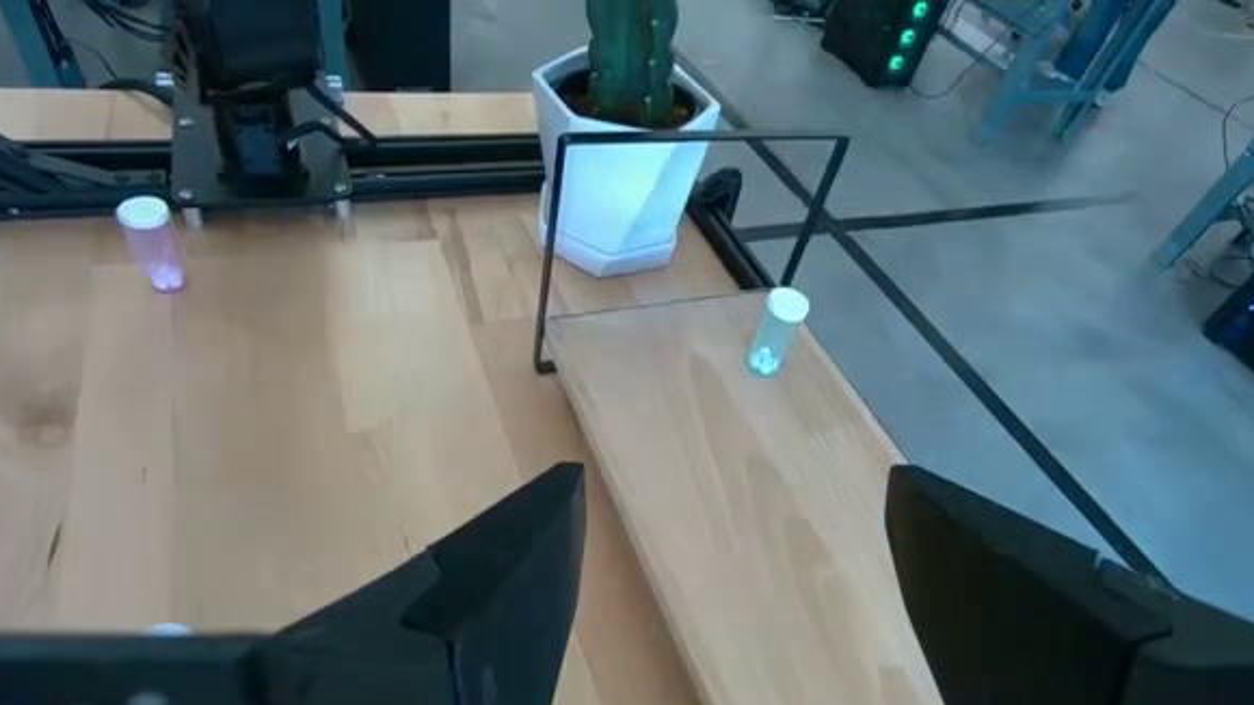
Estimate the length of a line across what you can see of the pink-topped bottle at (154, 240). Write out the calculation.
Real size: about 6.6 cm
Endpoints: (136, 197), (175, 291)
Apparent size = sqrt((175 - 136)^2 + (291 - 197)^2) = 102 px
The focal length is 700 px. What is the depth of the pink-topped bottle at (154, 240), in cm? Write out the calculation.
Depth = focal length * real size / apparent size = 700 * 6.6 / 102 = 45.3 cm
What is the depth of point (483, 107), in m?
0.753
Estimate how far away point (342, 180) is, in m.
0.569
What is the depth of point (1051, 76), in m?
3.272
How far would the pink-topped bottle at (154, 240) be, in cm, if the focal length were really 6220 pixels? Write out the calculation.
Depth = focal length * real size / apparent size = 6220 * 6.6 / 102 = 402.5 cm
